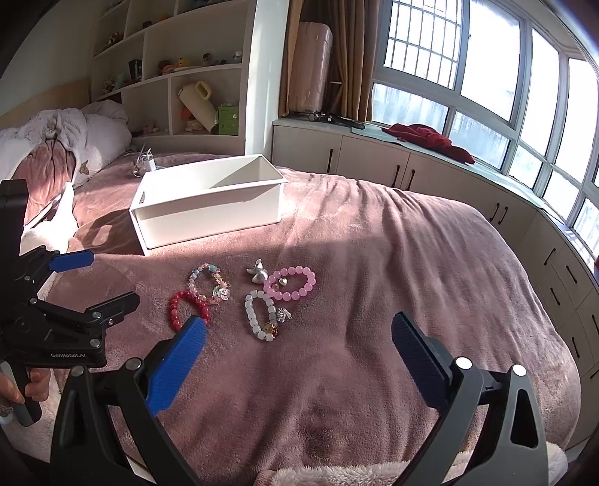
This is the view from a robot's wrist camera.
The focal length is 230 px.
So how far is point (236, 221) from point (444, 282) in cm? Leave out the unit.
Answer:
40.4
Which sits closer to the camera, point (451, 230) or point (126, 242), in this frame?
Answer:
point (126, 242)
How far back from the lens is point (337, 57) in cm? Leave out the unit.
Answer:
103.1
